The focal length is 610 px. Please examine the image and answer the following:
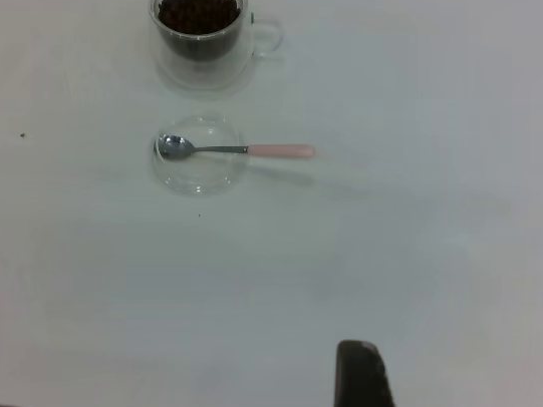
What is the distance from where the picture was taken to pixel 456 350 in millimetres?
474

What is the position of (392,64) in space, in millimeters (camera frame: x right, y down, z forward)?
(121, -139, 621)

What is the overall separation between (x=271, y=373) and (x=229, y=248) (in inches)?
4.36

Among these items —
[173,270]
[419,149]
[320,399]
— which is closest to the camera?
[320,399]

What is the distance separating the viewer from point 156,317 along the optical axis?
479mm

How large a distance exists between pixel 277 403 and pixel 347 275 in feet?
0.390

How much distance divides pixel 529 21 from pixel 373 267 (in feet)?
1.108

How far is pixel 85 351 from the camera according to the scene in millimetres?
463

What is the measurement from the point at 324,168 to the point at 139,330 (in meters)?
0.217

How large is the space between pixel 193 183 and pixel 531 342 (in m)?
0.304

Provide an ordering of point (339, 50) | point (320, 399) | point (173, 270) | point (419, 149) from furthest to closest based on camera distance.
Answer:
1. point (339, 50)
2. point (419, 149)
3. point (173, 270)
4. point (320, 399)

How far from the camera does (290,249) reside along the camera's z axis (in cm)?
51.3

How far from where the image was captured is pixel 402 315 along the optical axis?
48.7 centimetres

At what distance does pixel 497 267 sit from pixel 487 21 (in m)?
0.284

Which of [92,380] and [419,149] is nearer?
[92,380]

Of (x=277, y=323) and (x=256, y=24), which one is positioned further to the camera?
(x=256, y=24)

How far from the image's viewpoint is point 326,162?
1.832 feet

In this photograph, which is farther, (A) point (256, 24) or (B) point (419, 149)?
(A) point (256, 24)

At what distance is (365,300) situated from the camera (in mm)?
492

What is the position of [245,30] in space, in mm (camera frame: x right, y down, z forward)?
(-27, -179, 638)

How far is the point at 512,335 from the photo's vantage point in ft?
1.580

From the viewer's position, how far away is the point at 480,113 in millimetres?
592

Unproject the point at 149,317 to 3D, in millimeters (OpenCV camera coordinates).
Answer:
(-97, 90, 478)
